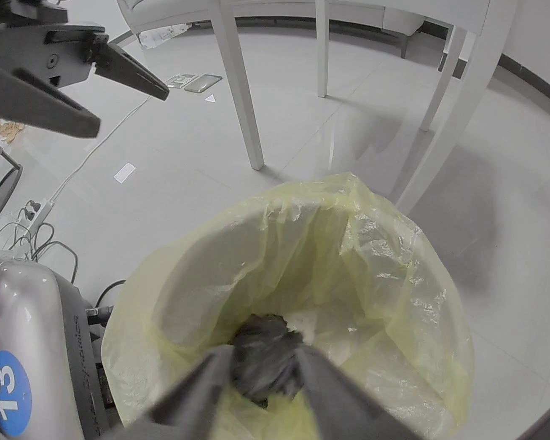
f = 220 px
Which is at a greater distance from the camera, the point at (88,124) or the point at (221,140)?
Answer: the point at (221,140)
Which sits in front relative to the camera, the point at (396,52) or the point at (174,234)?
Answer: the point at (174,234)
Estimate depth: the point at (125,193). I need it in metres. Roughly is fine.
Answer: 0.55 m
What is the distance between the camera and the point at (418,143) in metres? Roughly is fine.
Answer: 0.52 m
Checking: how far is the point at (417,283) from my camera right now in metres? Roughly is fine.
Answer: 0.13 m
